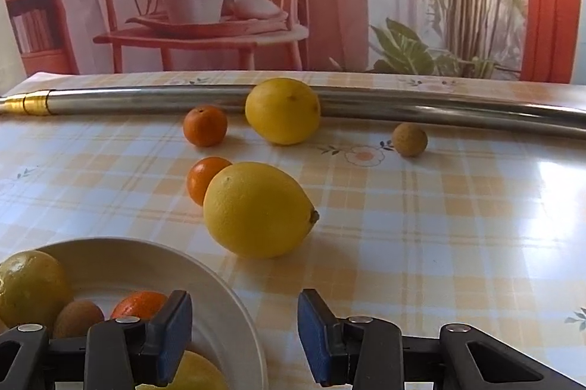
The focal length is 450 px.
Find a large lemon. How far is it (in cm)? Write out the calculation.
Position in the image: (256, 210)
Edges: (211, 181), (301, 241)
Apparent size = √((301 - 211)² + (241 - 181)²) = 108 px
True size ≈ 6.0 cm
Distance = focal length · true size / apparent size = 450 · 6.0 / 108 = 25.0 cm
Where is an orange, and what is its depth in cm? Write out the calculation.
Position in the image: (206, 125)
Edges: (183, 126), (227, 126)
Apparent size = 227 - 183 = 44 px
True size ≈ 3.7 cm
Distance = focal length · true size / apparent size = 450 · 3.7 / 44 = 37.8 cm
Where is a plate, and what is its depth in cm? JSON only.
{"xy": [104, 269], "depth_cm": 24.8}
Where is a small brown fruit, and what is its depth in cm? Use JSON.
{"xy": [408, 138], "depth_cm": 32.1}
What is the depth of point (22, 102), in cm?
48.8
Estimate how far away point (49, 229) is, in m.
0.313
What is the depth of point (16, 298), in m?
0.206
